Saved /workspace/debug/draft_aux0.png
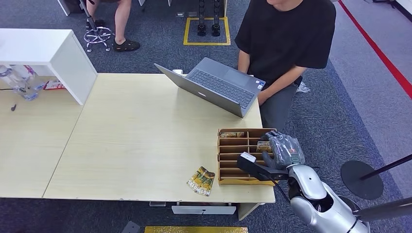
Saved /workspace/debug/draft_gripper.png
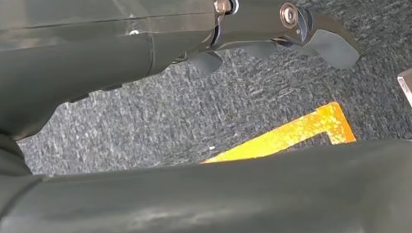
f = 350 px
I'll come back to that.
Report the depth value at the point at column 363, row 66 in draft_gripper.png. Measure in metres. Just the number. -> 0.705
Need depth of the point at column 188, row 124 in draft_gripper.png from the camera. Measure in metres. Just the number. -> 0.800
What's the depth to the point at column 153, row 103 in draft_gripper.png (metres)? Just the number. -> 0.837
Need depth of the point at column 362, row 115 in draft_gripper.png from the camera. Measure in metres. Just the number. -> 0.684
